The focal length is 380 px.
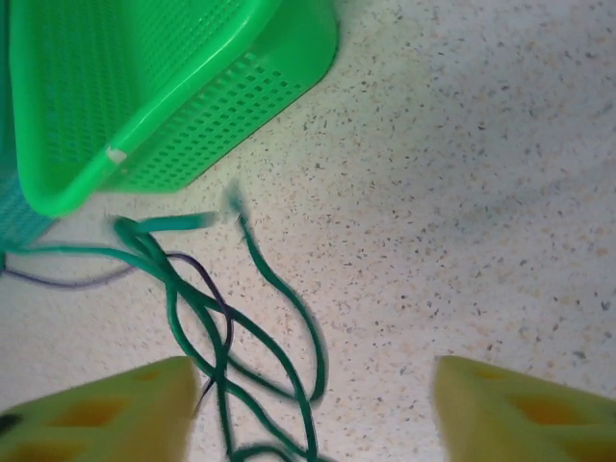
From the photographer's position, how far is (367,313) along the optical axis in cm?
21.3

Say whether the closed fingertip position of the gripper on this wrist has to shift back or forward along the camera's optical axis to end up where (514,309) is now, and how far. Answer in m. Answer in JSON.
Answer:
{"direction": "forward", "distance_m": 0.080}

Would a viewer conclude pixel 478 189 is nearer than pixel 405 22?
Yes

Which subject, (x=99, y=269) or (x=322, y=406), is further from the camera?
(x=99, y=269)

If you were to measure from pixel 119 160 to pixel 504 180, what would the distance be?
0.20 metres

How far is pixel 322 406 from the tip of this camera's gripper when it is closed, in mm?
143

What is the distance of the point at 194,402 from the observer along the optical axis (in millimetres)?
91

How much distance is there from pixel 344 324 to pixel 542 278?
4.10 inches

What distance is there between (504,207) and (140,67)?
36.5cm

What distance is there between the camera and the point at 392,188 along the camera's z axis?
0.704 feet

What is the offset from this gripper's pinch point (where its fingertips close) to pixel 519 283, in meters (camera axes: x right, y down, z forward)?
(0.096, -0.012, 0.080)

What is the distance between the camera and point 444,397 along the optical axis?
0.281ft

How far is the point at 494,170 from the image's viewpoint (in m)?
0.19

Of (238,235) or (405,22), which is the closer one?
(405,22)

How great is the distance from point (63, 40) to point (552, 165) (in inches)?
15.78

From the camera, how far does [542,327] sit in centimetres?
16.6

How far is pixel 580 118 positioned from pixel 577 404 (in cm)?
15.2

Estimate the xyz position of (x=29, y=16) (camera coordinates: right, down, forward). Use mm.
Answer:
(-244, -190, 326)

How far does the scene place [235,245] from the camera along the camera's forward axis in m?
0.28

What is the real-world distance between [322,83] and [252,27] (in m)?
0.10

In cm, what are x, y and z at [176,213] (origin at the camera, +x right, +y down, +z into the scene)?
(-11.3, -1.8, 32.0)

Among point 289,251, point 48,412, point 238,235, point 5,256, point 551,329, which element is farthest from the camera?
point 5,256

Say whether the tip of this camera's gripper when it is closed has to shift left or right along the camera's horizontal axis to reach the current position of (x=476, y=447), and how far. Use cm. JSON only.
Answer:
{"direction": "right", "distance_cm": 3.0}

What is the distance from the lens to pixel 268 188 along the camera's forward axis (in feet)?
0.87

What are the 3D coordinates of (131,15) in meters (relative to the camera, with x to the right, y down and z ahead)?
(-0.191, -0.235, 0.400)

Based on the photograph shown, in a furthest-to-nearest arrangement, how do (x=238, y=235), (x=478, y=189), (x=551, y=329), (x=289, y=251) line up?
(x=238, y=235), (x=289, y=251), (x=478, y=189), (x=551, y=329)

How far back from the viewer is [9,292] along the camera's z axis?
1.619 ft
